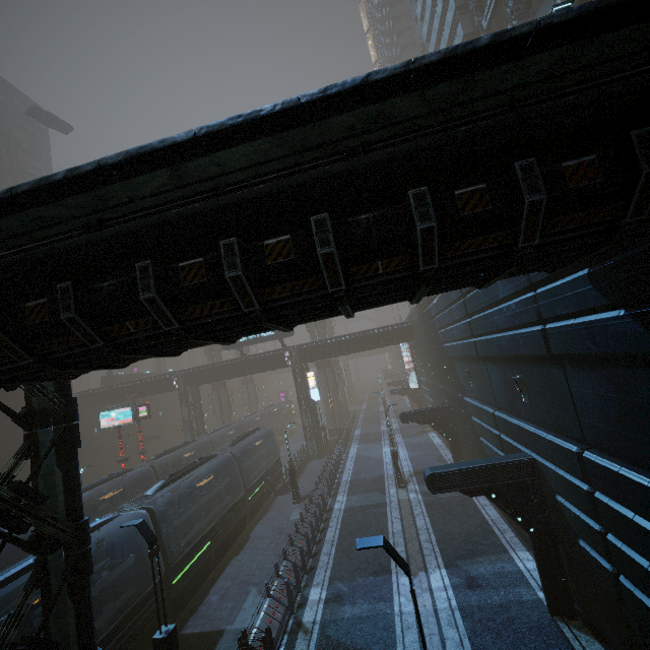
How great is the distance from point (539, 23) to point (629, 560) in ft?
32.8

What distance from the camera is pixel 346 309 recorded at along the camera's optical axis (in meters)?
5.56

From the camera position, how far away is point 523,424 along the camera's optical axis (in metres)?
11.2

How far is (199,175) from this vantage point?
14.9 feet

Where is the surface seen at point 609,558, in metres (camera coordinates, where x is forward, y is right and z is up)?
(7.83, 6.86, -5.61)

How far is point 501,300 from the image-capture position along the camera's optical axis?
10.7 meters

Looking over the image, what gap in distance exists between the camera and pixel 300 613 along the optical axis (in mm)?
12719

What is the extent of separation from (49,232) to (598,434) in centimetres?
1163

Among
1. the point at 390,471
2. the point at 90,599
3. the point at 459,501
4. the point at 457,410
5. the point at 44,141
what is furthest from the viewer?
the point at 44,141

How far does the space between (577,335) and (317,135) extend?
6.87m

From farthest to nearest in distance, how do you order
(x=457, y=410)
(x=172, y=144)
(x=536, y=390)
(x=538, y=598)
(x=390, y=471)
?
(x=390, y=471)
(x=457, y=410)
(x=538, y=598)
(x=536, y=390)
(x=172, y=144)

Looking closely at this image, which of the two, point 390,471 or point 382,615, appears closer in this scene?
point 382,615

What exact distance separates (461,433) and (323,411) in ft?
196

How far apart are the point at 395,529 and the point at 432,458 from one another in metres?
11.2

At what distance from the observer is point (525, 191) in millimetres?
4027

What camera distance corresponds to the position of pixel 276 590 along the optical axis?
13.4m

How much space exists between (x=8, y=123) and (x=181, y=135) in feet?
232

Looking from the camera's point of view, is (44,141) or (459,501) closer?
(459,501)

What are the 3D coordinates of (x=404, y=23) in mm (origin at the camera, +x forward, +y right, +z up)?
(58031, 14236, 53770)

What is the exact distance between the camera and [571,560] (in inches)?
402

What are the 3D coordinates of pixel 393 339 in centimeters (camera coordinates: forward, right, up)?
(3375, 712, -153)

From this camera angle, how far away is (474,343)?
47.5 feet
